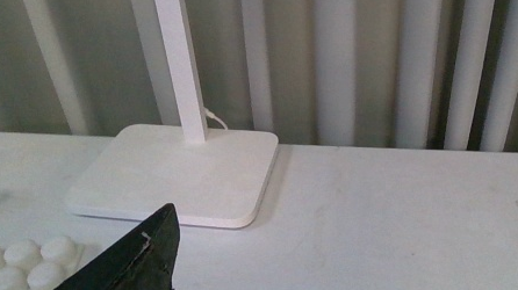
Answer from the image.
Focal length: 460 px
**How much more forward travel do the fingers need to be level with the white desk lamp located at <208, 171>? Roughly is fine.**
0.35 m

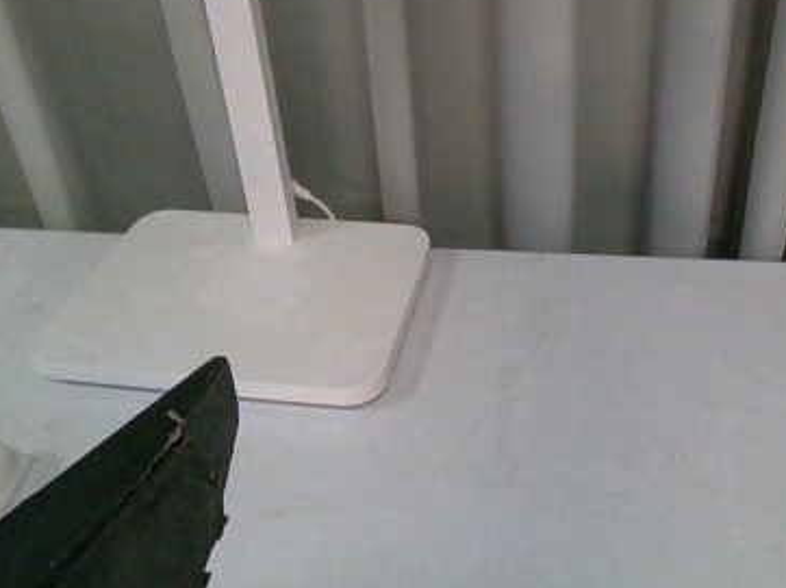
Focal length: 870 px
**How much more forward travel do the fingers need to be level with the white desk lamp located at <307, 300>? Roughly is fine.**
0.34 m

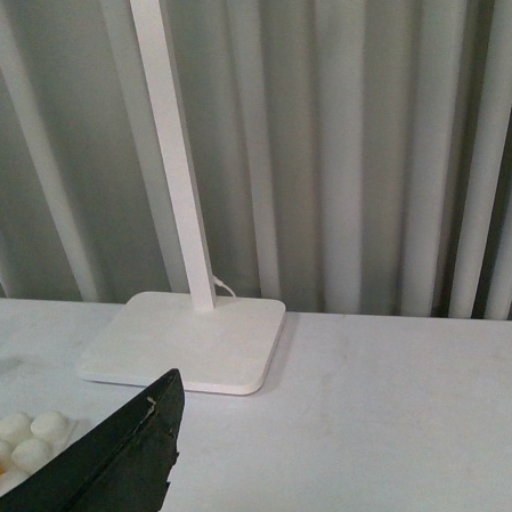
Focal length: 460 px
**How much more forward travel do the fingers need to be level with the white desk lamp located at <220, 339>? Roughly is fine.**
0.34 m

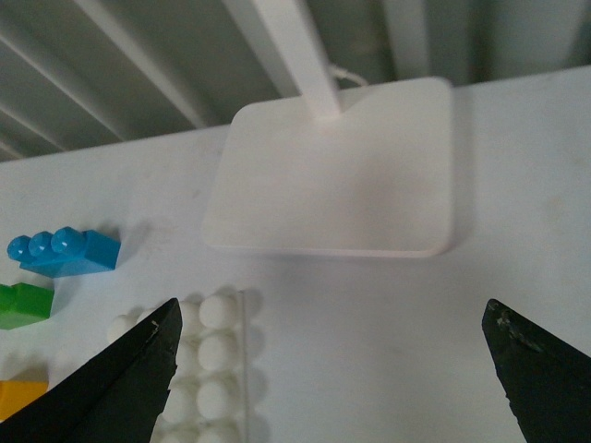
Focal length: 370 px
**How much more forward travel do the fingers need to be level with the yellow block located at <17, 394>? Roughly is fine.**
0.13 m

